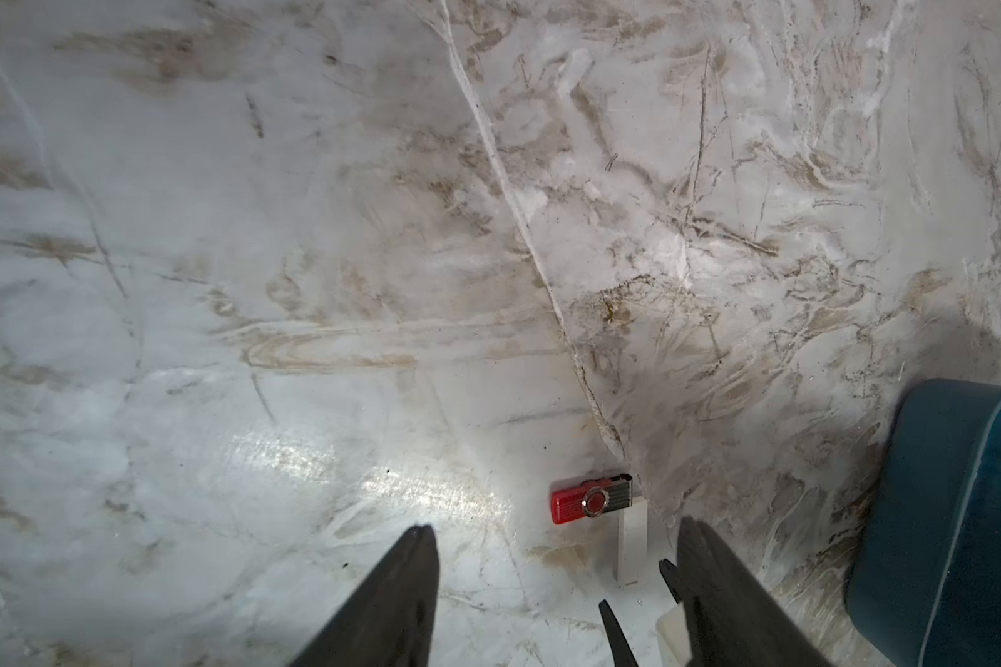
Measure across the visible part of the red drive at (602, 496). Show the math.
True size ≈ 5.3 cm
Opposite edges: (550, 507), (631, 490)
Apparent size = √((631 - 550)² + (507 - 490)²) = 83 px
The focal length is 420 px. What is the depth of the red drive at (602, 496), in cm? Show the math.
Depth = focal length × true size / apparent size = 420 × 5.3 / 83 = 26.8 cm
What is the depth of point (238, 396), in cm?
19.6
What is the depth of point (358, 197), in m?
0.206
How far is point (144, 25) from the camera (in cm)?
17.2
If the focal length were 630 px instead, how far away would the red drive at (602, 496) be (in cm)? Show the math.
Depth = focal length × true size / apparent size = 630 × 5.3 / 83 = 40.2 cm
